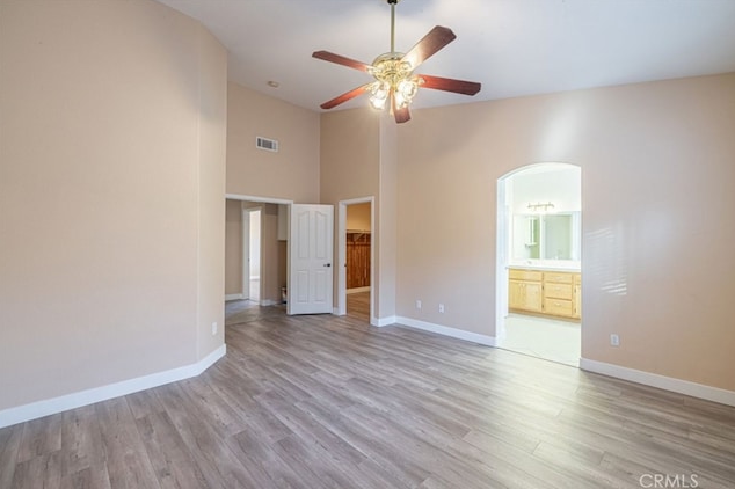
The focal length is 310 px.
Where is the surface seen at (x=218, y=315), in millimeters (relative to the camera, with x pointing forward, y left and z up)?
(3746, 1778, -851)

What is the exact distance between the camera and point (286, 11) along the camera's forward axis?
2961 mm

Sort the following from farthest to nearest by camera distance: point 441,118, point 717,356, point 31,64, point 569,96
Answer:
point 441,118, point 569,96, point 717,356, point 31,64

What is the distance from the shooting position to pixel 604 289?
11.2ft

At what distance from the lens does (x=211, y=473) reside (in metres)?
1.93

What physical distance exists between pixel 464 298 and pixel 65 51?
4963 mm

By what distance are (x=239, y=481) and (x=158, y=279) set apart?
6.71ft

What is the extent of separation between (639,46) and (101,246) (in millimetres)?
4987

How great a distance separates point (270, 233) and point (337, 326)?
9.03ft

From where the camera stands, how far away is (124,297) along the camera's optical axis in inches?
113

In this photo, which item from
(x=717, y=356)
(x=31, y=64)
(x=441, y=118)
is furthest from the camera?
(x=441, y=118)

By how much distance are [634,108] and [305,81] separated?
400 cm

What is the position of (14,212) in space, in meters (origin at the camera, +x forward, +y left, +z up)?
(2.39, 2.69, 0.24)

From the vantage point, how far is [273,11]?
9.78ft

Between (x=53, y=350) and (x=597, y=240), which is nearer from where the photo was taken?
(x=53, y=350)

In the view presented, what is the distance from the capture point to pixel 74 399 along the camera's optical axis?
265 cm

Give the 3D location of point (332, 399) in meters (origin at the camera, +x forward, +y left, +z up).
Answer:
(2.84, 0.32, -1.40)

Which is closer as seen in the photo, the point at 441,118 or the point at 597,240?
the point at 597,240

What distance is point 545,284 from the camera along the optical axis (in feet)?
19.0

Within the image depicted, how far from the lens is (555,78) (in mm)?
3424

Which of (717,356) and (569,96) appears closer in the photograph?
(717,356)

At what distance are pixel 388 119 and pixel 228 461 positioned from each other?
4899mm

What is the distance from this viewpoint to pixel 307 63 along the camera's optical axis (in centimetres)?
399
